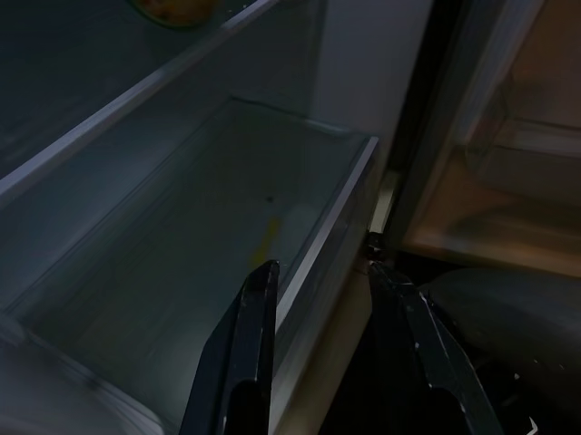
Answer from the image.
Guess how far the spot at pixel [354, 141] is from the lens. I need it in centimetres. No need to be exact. 56 centimetres.
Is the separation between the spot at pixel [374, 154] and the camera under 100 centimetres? Yes.
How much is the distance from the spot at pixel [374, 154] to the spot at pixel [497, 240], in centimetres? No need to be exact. 28 centimetres.
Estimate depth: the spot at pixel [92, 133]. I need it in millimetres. 219 millimetres.
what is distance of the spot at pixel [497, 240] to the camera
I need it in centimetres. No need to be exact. 63 centimetres.
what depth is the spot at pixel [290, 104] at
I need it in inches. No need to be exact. 21 inches.
